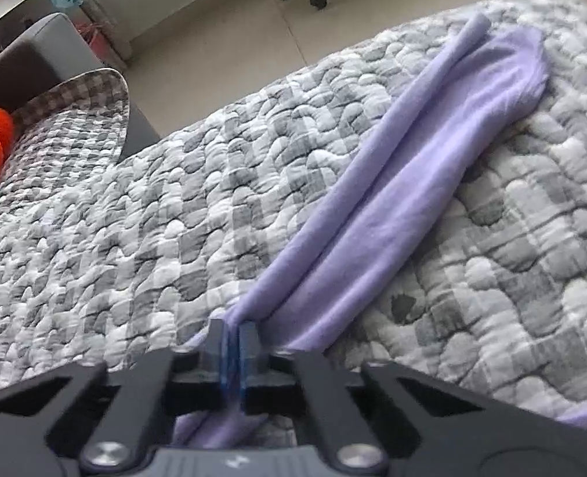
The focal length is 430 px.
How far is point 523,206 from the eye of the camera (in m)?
0.15

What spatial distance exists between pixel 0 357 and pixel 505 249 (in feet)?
1.02

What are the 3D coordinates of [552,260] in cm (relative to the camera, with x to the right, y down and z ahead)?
(9.5, 0.9, 13.7)

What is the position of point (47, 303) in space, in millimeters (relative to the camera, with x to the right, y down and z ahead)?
(-169, 47, 264)

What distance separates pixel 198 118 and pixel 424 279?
1224mm

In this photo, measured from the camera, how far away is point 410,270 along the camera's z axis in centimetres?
16.3

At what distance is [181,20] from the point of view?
6.465ft

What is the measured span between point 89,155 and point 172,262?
1.411ft

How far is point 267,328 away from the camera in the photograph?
150 mm

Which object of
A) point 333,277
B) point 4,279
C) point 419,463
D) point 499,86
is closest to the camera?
point 419,463

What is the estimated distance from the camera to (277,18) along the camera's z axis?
150.6 cm

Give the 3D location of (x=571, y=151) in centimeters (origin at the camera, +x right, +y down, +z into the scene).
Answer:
(12.5, -3.6, 16.0)

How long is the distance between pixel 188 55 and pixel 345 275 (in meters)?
1.75

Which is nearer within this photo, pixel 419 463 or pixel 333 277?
pixel 419 463

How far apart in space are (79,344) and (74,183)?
1.202 ft

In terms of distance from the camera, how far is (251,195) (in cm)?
23.6

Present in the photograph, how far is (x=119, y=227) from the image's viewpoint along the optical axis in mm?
276

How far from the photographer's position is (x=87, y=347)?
0.713 ft

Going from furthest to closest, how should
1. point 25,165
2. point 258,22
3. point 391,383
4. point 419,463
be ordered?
point 258,22 → point 25,165 → point 391,383 → point 419,463

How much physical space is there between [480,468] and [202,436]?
105mm

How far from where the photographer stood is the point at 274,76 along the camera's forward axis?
1223mm

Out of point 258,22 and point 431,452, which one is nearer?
point 431,452

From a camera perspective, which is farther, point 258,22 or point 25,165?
point 258,22
